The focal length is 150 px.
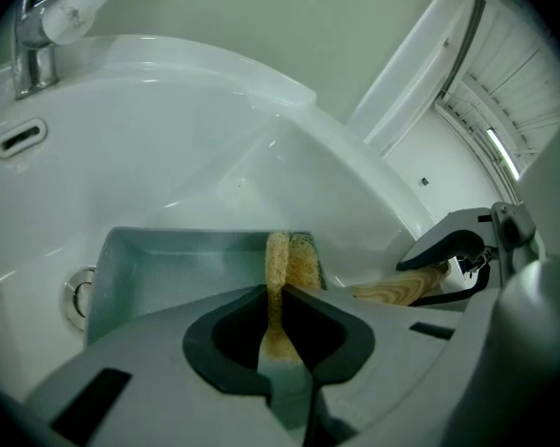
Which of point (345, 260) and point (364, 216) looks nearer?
point (364, 216)

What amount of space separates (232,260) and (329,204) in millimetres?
139

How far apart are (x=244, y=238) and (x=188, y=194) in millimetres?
101

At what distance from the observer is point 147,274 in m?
0.11

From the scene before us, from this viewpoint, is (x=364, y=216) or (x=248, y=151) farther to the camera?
(x=248, y=151)

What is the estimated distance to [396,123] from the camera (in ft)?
4.41

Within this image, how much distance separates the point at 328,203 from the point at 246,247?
0.12m

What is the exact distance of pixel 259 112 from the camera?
161mm

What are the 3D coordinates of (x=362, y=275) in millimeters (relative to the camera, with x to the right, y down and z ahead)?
(113, 73, 183)

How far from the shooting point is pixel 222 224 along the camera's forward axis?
0.17 metres

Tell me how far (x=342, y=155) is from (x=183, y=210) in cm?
22.1

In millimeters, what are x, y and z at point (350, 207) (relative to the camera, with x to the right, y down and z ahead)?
(91, -19, 178)

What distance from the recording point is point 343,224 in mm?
187

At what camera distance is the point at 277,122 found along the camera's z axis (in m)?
0.18

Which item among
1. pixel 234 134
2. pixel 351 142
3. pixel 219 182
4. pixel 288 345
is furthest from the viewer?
pixel 351 142

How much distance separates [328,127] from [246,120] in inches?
8.05

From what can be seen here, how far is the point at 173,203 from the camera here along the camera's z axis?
15.2cm

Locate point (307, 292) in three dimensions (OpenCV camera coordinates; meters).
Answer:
(0.018, 0.046, 0.093)

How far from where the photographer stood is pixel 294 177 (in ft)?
0.67

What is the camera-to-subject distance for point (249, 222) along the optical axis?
19.2 cm

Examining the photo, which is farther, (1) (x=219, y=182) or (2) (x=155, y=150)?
(1) (x=219, y=182)

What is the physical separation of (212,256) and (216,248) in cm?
1.1

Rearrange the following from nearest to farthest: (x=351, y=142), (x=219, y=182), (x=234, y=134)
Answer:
(x=234, y=134), (x=219, y=182), (x=351, y=142)
